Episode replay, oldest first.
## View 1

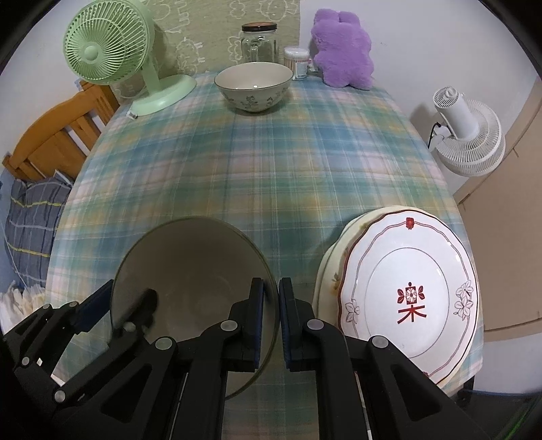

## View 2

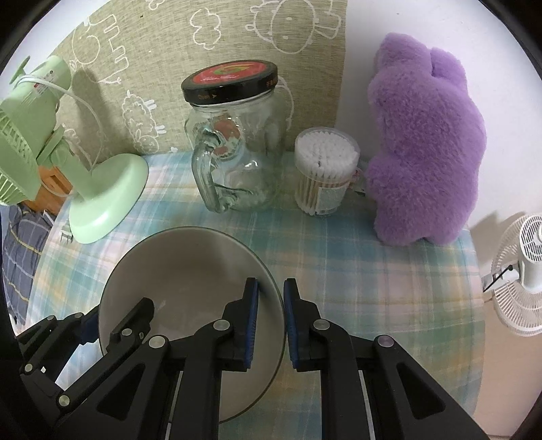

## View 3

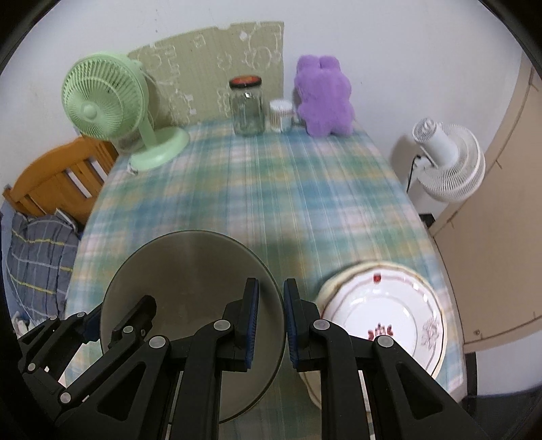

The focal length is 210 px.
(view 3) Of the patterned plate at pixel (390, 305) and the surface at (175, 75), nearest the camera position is the patterned plate at pixel (390, 305).
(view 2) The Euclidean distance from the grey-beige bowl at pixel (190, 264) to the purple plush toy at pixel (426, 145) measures 8.2 inches.
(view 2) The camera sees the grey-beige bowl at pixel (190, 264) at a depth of 5.7 inches.
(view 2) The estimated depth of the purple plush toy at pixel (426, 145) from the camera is 4.8 inches.
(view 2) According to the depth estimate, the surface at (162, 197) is 9.5 inches from the camera.
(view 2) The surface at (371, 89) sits 5.6 inches from the camera.
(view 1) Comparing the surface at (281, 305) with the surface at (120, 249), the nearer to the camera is the surface at (281, 305).
